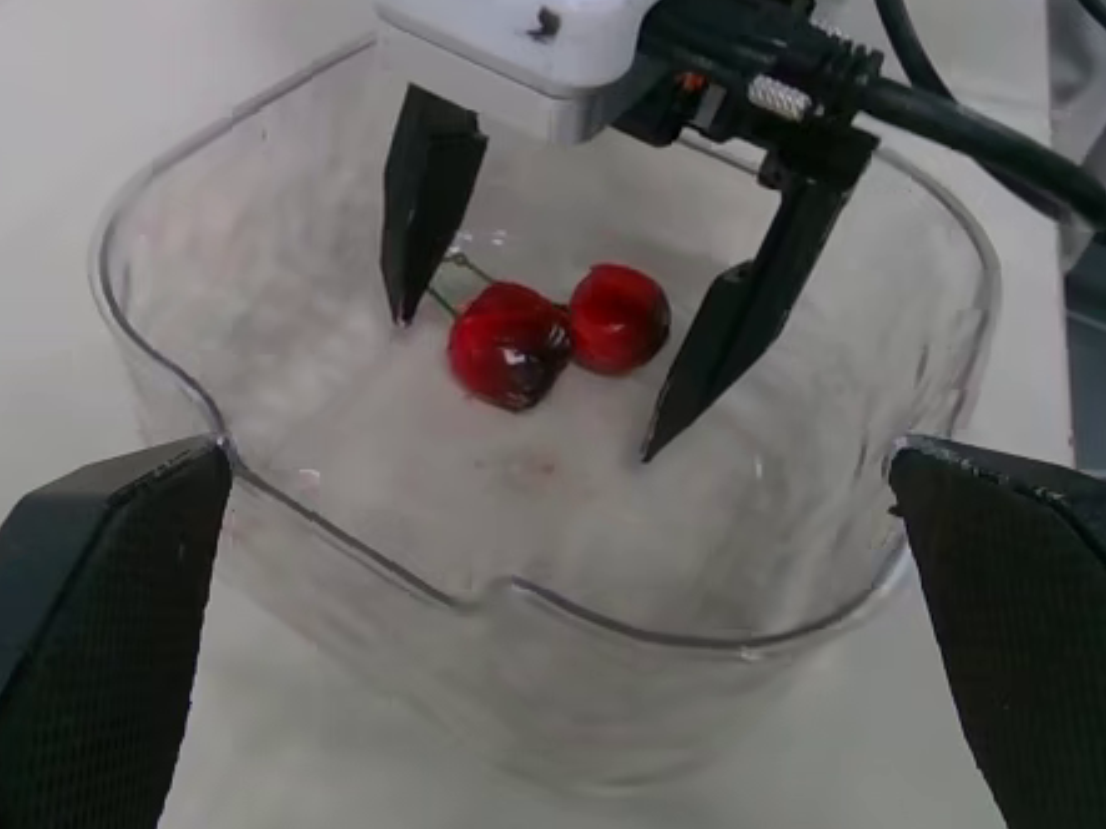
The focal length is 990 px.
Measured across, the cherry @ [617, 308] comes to 0.03 m.
